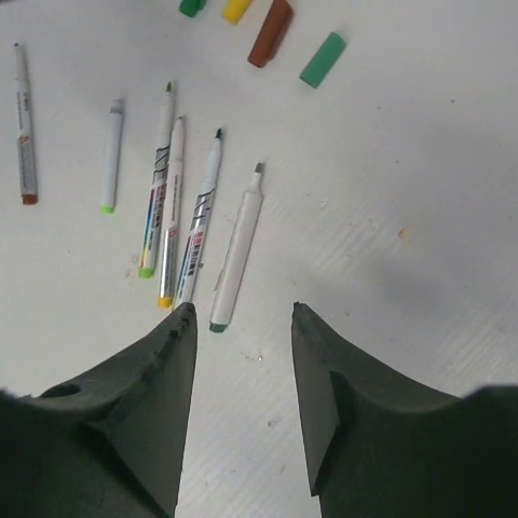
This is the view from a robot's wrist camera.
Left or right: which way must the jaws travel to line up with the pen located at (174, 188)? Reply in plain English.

Aligning the TCP with the pen located at (174, 188) requires a shift to the left.

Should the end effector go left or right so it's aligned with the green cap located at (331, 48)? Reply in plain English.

Relative to the end effector, the green cap located at (331, 48) falls on the right.

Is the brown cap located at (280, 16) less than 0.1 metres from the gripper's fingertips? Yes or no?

no

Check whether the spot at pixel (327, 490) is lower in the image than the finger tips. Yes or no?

Yes.

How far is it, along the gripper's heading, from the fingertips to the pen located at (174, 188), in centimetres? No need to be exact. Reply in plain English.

The along-axis distance from the fingertips to the pen located at (174, 188) works out to 14 centimetres.

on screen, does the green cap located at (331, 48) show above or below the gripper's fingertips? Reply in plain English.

The green cap located at (331, 48) appears above the gripper's fingertips in the picture.

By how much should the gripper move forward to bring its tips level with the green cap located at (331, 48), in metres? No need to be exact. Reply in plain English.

Only counting the approach direction, the green cap located at (331, 48) is forward of the fingertip plane by 0.17 metres.

